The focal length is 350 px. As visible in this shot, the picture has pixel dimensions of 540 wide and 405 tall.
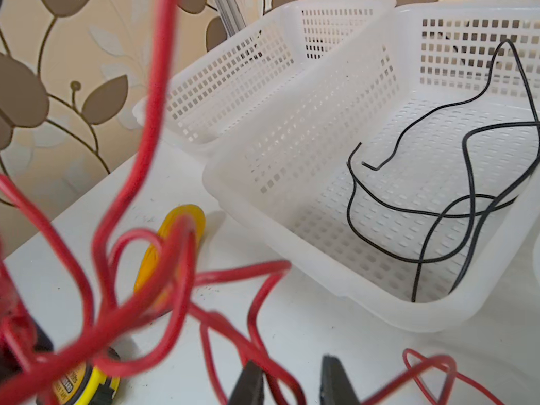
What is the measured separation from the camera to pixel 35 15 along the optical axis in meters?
0.573

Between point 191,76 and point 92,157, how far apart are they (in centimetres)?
27.8

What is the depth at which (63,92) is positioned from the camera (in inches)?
24.89

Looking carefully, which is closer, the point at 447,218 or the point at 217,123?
the point at 447,218

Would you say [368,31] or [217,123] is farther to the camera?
[217,123]

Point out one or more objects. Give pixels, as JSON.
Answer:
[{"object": "black cable", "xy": [507, 126]}]

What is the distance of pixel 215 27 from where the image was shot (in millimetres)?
784

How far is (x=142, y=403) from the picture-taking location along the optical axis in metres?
0.328

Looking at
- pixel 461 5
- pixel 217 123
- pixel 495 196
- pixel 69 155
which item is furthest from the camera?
pixel 69 155

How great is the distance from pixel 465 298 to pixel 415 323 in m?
0.027

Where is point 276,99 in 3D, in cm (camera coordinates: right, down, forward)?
(0.9, -10.8, 37.6)

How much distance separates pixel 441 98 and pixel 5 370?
47.7cm

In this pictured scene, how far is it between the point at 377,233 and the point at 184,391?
0.221 metres

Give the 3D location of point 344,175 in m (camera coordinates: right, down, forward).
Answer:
(0.093, -0.032, 0.413)

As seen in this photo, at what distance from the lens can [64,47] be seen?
612mm

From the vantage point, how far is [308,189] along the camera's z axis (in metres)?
0.409

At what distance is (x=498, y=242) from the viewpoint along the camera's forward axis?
7.14 inches

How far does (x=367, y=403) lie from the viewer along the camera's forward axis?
0.242 metres
